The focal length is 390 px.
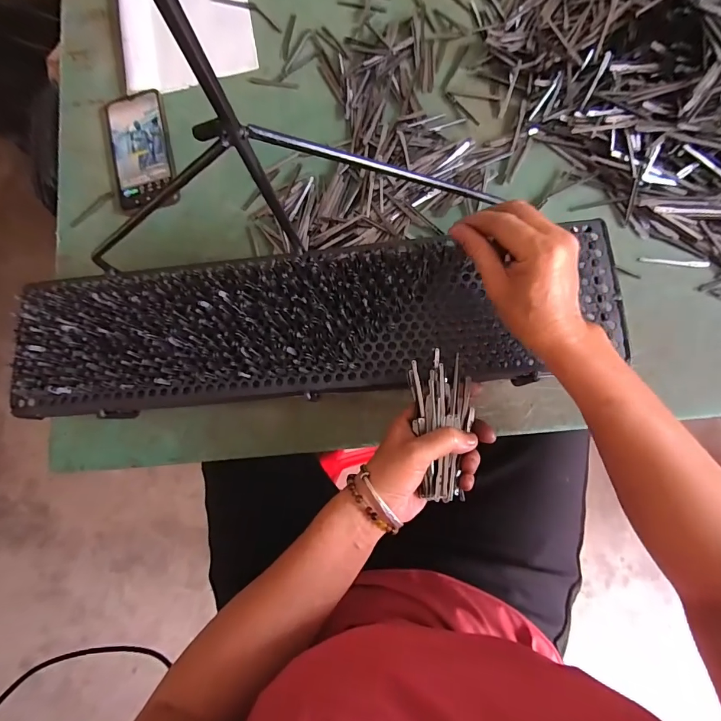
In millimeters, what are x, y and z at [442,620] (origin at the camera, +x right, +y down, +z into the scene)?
(72, 228, 339)

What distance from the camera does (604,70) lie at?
1.404 feet

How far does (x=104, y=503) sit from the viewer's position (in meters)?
1.067

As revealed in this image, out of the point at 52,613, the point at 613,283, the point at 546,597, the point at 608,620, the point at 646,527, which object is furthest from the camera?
the point at 52,613

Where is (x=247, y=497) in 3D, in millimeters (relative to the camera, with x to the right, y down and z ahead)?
(-147, 179, 504)

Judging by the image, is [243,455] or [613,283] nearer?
[613,283]

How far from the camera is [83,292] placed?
0.392 metres

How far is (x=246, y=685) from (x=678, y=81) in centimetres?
67.4

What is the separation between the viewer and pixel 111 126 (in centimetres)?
50.6

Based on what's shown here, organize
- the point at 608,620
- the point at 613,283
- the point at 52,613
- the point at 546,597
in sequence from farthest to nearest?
1. the point at 52,613
2. the point at 608,620
3. the point at 546,597
4. the point at 613,283

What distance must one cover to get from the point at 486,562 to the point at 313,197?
0.463 meters

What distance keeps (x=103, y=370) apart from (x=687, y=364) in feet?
1.963

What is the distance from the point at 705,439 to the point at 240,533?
112.6 cm

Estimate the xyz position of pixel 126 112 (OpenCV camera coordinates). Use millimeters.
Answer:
(-310, -328, 511)

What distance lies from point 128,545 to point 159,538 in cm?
9.1

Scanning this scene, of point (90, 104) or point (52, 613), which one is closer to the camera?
point (90, 104)

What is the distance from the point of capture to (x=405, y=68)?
48.3 cm

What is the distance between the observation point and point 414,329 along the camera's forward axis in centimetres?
37.3

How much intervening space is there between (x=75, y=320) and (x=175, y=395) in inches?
5.02

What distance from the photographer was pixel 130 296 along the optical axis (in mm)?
384

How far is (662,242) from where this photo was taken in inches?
16.66

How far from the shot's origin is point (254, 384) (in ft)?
1.235

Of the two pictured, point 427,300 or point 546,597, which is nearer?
point 427,300
